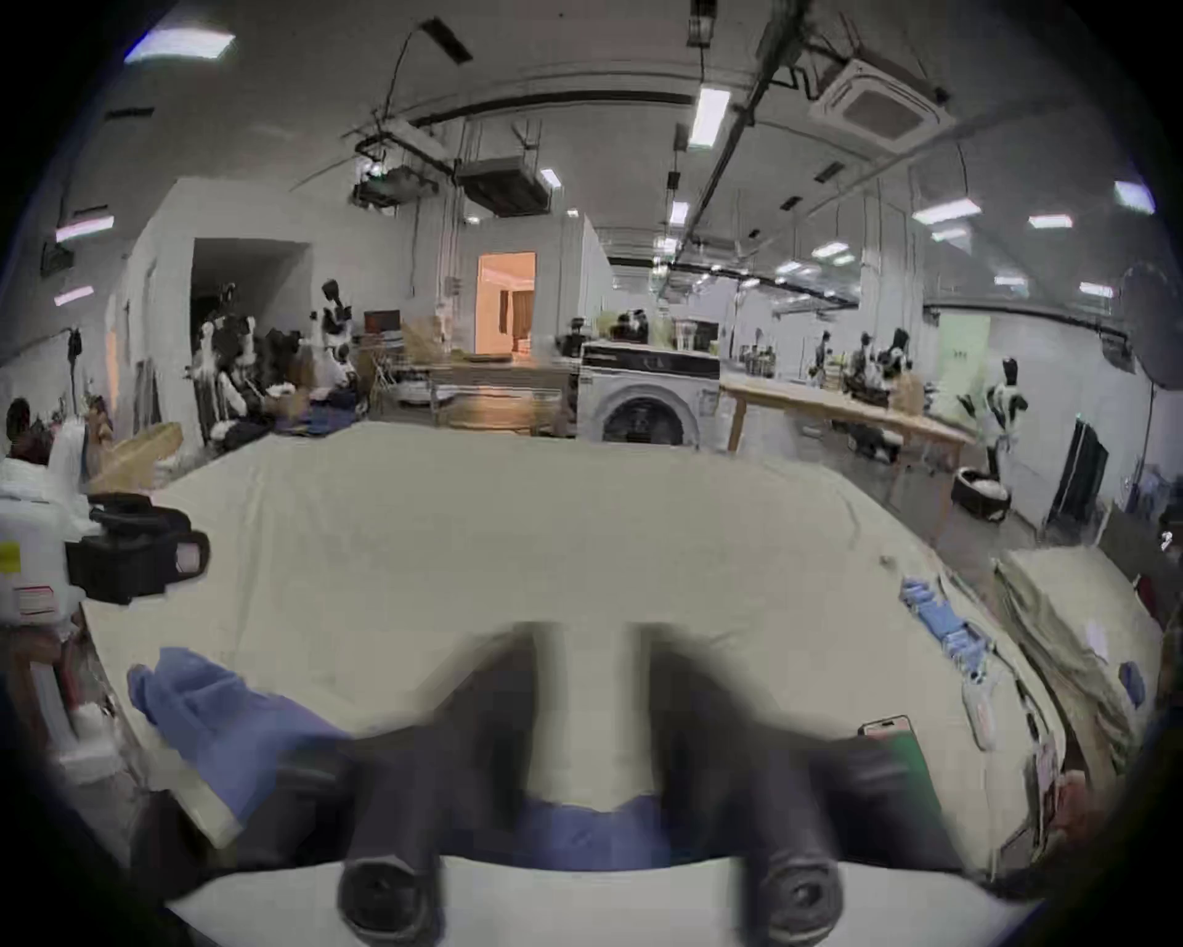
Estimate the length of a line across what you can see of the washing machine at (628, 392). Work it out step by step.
Physical size ~ 58.0 cm
Edges: (578, 389), (718, 398)
Size in pixels = sqrt((718 - 578)**2 + (398 - 389)**2) = 140 px
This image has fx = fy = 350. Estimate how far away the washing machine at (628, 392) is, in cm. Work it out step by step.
Depth = focal length * physical size / size in pixels = 350 * 58.0 / 140 = 145.0 cm
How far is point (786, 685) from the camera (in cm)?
29.9
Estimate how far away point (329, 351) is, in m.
2.921
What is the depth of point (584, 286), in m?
5.886
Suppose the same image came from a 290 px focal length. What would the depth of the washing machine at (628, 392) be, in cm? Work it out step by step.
Depth = focal length * physical size / size in pixels = 290 * 58.0 / 140 = 120.1 cm
